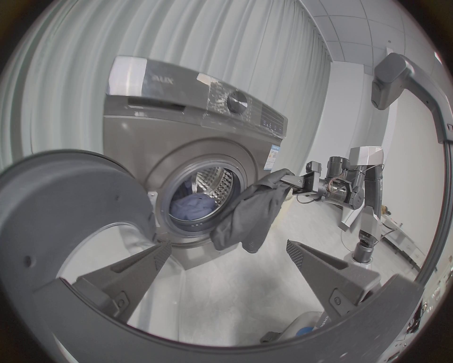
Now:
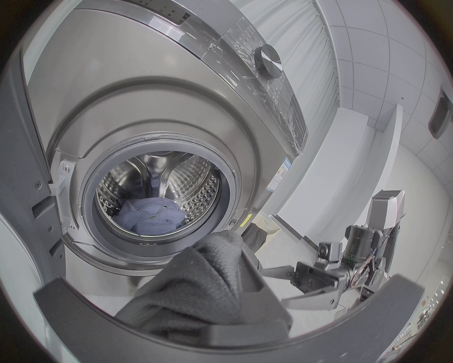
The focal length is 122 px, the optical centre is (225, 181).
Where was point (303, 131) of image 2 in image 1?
[280, 122]
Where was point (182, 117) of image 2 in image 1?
[201, 153]
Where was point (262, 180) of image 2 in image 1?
[259, 165]
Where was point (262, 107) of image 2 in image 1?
[241, 128]
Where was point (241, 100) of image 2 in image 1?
[228, 132]
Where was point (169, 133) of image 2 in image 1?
[198, 163]
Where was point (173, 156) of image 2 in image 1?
hidden
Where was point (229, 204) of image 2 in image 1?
[241, 185]
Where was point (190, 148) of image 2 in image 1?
[210, 166]
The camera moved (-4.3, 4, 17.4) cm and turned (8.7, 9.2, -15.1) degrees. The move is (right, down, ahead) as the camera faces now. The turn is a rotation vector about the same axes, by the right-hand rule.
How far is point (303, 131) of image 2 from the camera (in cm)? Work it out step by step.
Same point in image 1: (280, 122)
Lens distortion: too large to triangulate
Depth ≈ 31.5 cm
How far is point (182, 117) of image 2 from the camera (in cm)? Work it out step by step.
Same point in image 1: (201, 153)
Lens distortion: too large to triangulate
Depth ≈ 15.2 cm
